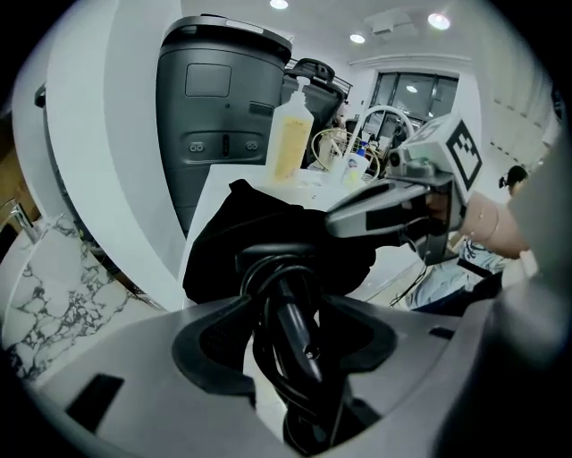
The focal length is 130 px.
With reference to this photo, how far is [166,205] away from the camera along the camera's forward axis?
1.344 feet

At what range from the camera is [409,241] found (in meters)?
0.14

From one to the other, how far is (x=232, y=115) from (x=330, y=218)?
56.9cm

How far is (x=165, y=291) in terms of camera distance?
1.410 ft

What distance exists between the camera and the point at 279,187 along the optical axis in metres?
0.41

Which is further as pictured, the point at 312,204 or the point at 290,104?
the point at 312,204

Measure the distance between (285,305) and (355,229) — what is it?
0.09 metres

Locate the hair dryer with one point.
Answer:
[294, 330]

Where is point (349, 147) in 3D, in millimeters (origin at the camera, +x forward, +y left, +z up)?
(419, -234, 298)

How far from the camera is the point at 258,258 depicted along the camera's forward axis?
111mm

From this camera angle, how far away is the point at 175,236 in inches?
18.99

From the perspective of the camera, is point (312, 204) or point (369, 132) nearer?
point (312, 204)

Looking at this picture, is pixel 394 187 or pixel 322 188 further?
pixel 322 188

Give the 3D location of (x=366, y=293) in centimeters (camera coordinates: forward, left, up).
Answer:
(16.5, -11.6, -9.3)

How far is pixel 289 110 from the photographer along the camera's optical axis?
270 mm

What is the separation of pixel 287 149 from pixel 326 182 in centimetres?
24.7

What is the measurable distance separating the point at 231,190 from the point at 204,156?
312mm

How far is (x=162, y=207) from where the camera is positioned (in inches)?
14.79
